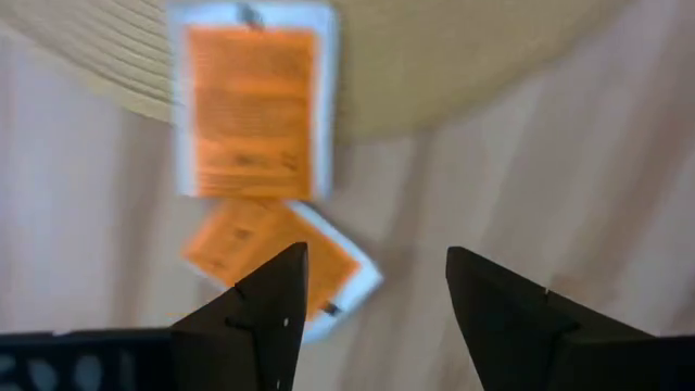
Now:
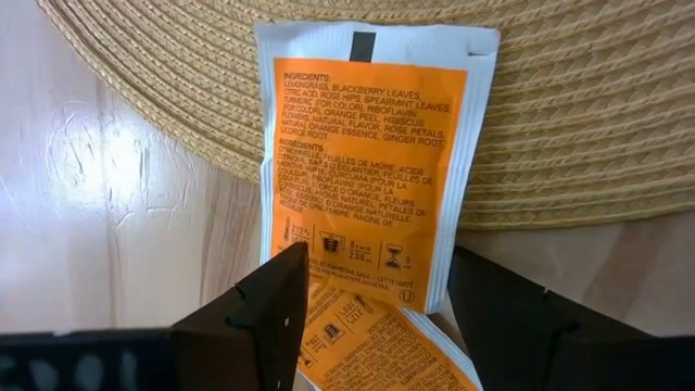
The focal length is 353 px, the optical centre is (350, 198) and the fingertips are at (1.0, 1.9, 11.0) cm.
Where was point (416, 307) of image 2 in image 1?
[303, 196]
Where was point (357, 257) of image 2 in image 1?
[260, 167]
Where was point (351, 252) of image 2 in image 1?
[255, 163]
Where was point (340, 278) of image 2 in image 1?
[247, 186]
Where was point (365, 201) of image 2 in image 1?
[263, 126]
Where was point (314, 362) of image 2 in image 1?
[229, 265]
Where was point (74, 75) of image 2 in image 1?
out of view
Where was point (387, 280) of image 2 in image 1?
[282, 180]
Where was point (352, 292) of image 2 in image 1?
[257, 198]
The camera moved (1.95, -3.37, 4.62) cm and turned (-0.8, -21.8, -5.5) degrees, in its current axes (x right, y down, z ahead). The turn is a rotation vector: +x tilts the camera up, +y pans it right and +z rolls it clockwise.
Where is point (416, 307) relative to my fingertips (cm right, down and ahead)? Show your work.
Match in image 1: (303, 196)
Lens distortion: small
Corrected for the turn = (303, 196) rotated by (0.8, 21.8, 5.5) degrees = (440, 193)
Shift in y = 193 − 307 = -114 px
Pixels from centre = 193 − 198 = -5 px
Depth = (focal length × move down − pixels from centre × move ahead) / shift = (353 × (-3.37) − (-5) × 4.62) / (-114) = (-1189.61 − (-23.1)) / (-114) = -1166.51 / (-114) = 10.2 cm
Right of the camera = (x − centre x) × depth / focal length = (416 − 350) × 10.2 / 353 = 1.9 cm
Down from the camera = (y − centre y) × depth / focal length = (307 − 198) × 10.2 / 353 = 3.1 cm
Offset = (right, down, depth) − fingertips = (1.9, 3.1, 10.2) − (1.0, 1.9, 11.0) = (0.9, 1.2, -0.8) cm
Between the fingers? yes
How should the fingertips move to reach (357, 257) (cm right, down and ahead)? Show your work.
Match in image 1: (260, 167)
Lens distortion: small
Corrected for the turn = (260, 167) rotated by (0.8, 21.8, 5.5) degrees = (400, 161)
Shift in y = 161 − 257 = -96 px
Pixels from centre = 161 − 198 = -37 px
Depth = (focal length × move down − pixels from centre × move ahead) / shift = (353 × (-3.37) − (-37) × 4.62) / (-96) = (-1189.61 − (-170.94)) / (-96) = -1018.67 / (-96) = 10.6 cm
Right of the camera = (x − centre x) × depth / focal length = (357 − 350) × 10.6 / 353 = 0.2 cm
Down from the camera = (y − centre y) × depth / focal length = (257 − 198) × 10.6 / 353 = 1.8 cm
Offset = (right, down, depth) − fingertips = (0.2, 1.8, 10.6) − (1.0, 1.9, 11.0) = (-0.8, -0.1, -0.4) cm
Between the fingers? yes
